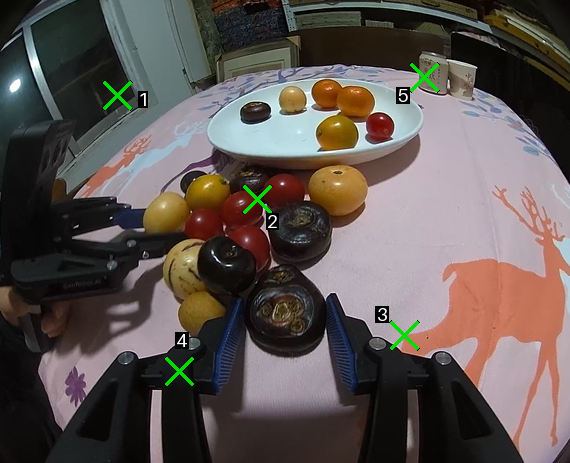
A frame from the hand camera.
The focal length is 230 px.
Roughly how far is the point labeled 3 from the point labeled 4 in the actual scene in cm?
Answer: Approx. 10.8 centimeters
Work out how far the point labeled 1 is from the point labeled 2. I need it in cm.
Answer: Approx. 157.4 centimeters
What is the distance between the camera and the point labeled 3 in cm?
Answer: Approx. 10.1 centimeters
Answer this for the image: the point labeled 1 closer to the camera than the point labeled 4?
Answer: No
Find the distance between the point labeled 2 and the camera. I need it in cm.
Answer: Approx. 16.5 centimeters
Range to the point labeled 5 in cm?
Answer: Approx. 32.6 centimeters
